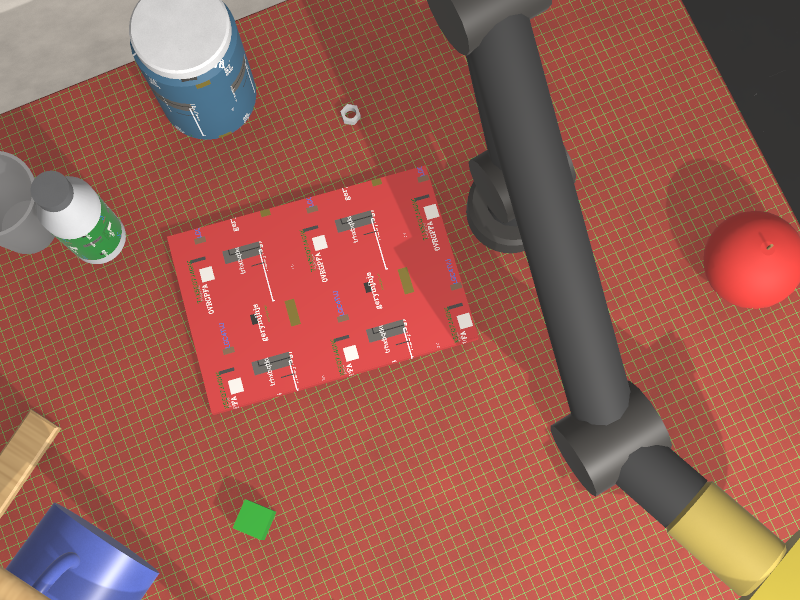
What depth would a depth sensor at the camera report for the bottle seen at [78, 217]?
Approximately 36.0 inches.
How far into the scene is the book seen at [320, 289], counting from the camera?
The book seen at [320, 289] sits about 39.6 inches away.
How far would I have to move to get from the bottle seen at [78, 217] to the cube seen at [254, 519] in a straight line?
That's roughly 11.3 inches.
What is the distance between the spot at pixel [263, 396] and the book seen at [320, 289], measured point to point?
Roughly 4.2 inches.
